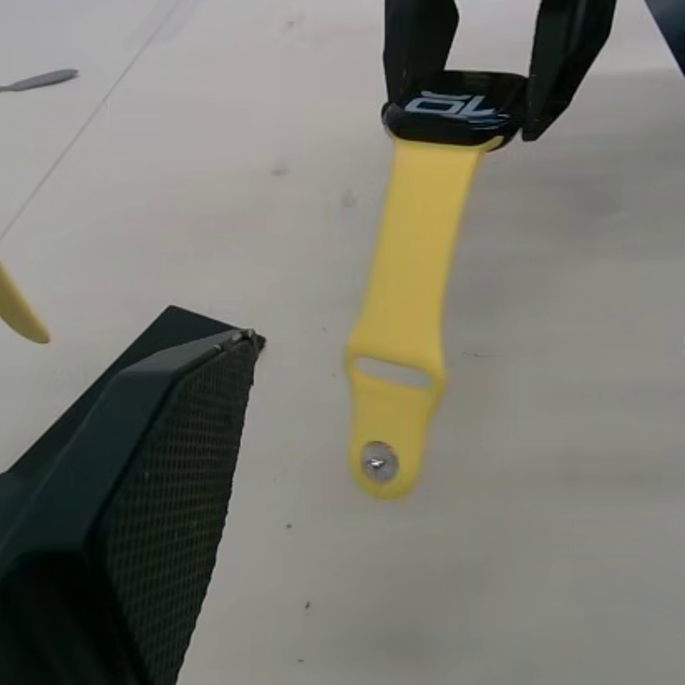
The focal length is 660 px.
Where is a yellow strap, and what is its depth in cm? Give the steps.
Position in the image: (398, 329)
Endpoints: (367, 489), (447, 145)
Size in the image = sqrt((447 - 367)^2 + (489 - 145)^2) = 353 px
Physical size: about 8.6 cm
Depth = focal length * physical size / size in the image = 660 * 8.6 / 353 = 16.1 cm
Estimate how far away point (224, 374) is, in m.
0.088
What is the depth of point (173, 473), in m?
0.070
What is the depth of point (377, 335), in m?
0.155
